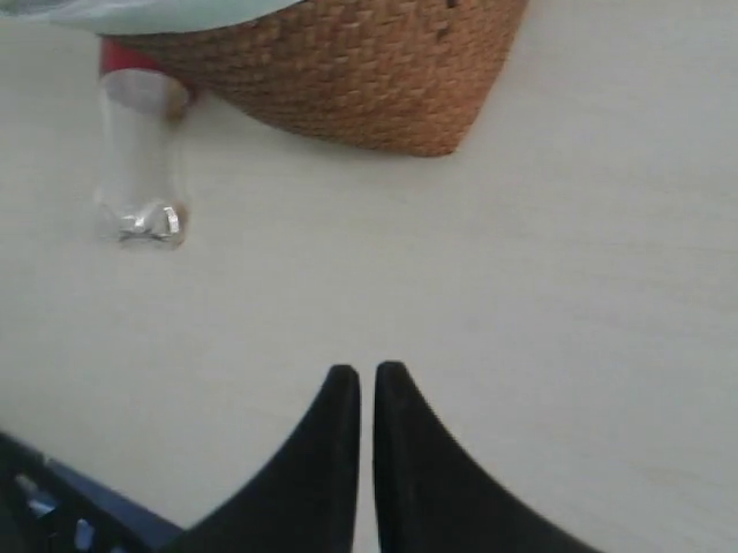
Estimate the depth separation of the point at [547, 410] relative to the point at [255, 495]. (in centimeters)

About 22.4 cm

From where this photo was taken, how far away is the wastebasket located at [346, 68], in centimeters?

About 24.5 cm

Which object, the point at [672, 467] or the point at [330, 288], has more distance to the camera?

The point at [330, 288]

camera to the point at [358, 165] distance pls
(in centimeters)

About 37.6 cm

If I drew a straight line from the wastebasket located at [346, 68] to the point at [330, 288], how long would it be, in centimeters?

About 15.8 cm

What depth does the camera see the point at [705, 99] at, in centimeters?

About 29.5 cm

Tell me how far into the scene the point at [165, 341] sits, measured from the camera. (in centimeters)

About 41.3 cm

